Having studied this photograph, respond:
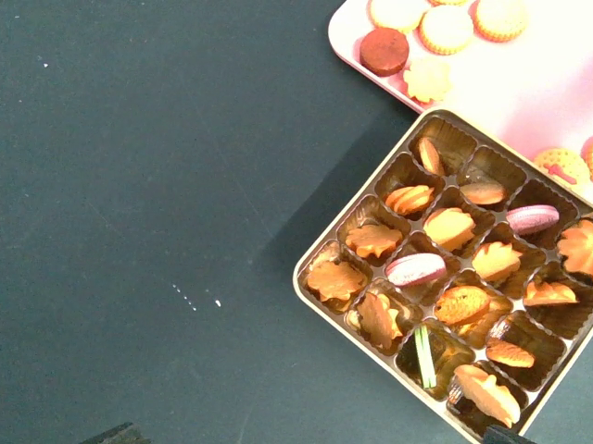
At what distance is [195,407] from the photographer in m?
0.323

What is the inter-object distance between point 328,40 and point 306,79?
0.150 ft

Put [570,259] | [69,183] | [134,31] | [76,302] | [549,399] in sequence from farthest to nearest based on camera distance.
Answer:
1. [134,31]
2. [69,183]
3. [76,302]
4. [549,399]
5. [570,259]

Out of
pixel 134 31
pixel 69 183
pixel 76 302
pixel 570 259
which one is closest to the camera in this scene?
pixel 570 259

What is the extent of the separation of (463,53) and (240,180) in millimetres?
235

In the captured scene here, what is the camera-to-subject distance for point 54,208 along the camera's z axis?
374 millimetres

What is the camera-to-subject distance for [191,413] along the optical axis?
1.058 ft

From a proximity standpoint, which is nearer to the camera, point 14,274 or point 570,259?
point 570,259

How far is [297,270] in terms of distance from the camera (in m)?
0.284

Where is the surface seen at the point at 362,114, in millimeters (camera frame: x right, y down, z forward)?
(60, -98, 363)

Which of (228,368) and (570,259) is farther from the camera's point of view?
(228,368)

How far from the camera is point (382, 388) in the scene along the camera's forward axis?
1.022 feet

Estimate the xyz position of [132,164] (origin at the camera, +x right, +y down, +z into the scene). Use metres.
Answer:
(-0.151, -0.053, 0.375)

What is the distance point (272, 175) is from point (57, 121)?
21.8 cm

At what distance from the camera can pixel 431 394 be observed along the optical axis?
0.262m

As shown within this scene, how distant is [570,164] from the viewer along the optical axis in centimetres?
32.5

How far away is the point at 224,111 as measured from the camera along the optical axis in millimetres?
377

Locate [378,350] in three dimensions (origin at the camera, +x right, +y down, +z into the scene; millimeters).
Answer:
(58, 90, 280)

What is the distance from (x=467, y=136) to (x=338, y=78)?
0.441 feet

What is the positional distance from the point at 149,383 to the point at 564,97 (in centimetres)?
43.2

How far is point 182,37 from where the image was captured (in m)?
0.400

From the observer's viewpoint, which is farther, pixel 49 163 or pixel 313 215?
pixel 49 163
